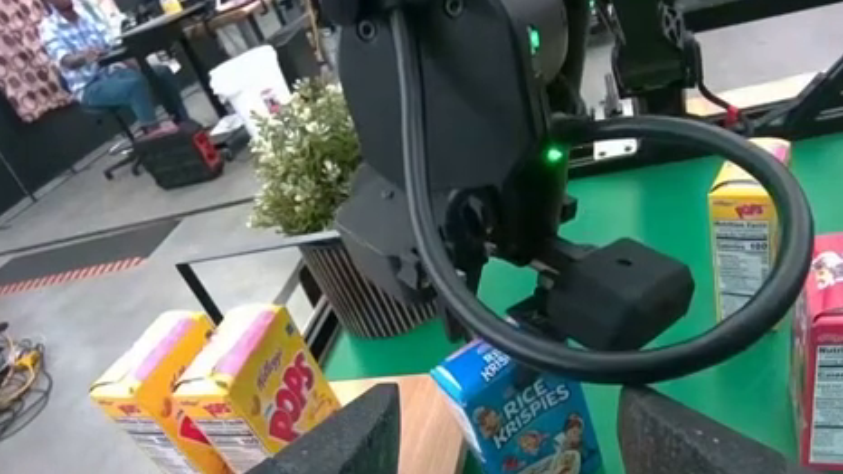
In a selfie-style mirrored version of this photo, is the yellow box at pixel <254, 391> on the right side? yes
To approach the potted plant from its side facing toward the gripper, should you come in from the right or left, in the camera's view? right
